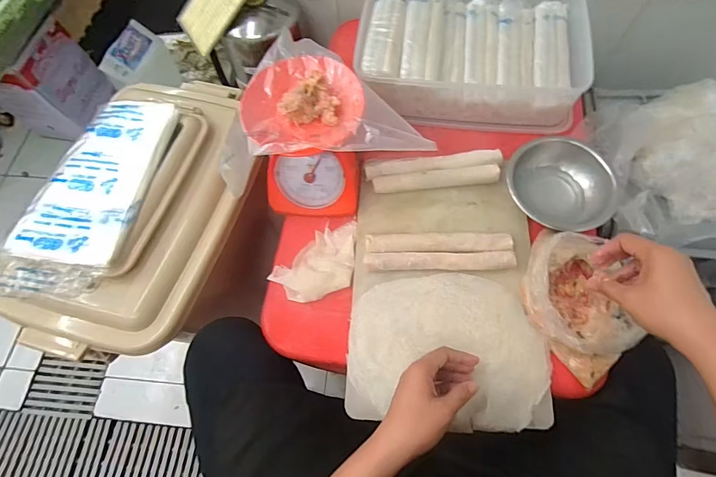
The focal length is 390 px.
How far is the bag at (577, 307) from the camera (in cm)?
50.5
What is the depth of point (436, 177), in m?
0.608
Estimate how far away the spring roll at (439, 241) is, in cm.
57.8
